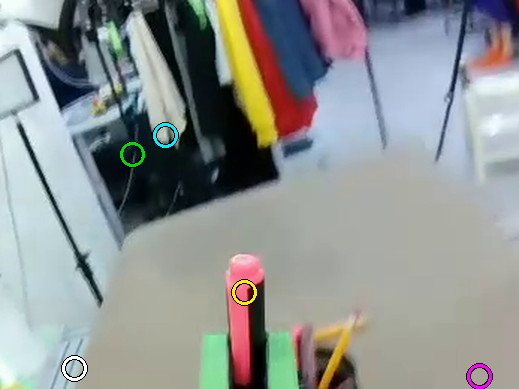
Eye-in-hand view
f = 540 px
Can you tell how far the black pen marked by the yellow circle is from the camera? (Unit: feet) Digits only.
0.4

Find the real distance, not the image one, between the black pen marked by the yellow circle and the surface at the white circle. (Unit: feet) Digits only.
3.0

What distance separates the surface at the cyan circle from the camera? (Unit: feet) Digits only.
6.6

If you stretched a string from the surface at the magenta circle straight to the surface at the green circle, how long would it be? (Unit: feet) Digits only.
10.8

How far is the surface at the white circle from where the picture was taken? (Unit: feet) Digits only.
3.0

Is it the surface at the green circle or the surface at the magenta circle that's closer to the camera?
surface at the magenta circle

